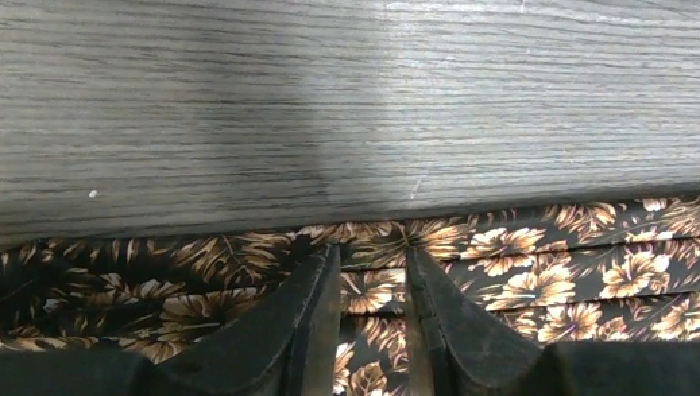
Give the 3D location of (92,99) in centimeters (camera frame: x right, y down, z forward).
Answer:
(-4.7, -1.8, 10.9)

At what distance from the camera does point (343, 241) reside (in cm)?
14.7

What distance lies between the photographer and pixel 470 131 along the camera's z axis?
0.140 meters

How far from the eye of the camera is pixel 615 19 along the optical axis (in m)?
0.131

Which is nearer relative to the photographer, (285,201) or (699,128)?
(285,201)

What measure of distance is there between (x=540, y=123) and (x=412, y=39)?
0.148 feet

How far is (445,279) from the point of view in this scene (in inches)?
4.58

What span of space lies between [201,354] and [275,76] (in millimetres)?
59

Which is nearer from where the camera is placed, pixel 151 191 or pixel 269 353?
pixel 269 353

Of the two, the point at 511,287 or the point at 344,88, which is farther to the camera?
the point at 511,287

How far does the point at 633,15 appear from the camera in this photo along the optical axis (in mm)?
132

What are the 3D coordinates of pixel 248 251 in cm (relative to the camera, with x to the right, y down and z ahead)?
(-2.4, 1.3, 14.0)

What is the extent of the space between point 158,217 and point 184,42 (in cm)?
4.1

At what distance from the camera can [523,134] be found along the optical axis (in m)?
0.145

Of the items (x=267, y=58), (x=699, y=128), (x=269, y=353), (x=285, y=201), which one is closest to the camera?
(x=269, y=353)

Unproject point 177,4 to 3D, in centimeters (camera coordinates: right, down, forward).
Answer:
(-3.0, -3.4, 10.3)

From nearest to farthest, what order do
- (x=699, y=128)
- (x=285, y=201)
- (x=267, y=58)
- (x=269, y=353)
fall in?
(x=269, y=353), (x=267, y=58), (x=285, y=201), (x=699, y=128)

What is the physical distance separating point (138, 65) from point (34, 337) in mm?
65

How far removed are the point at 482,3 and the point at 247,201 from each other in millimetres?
67

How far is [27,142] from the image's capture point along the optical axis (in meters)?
0.111

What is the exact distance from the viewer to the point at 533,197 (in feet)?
0.529

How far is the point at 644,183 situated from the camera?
171 mm

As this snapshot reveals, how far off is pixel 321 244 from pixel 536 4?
2.94 inches
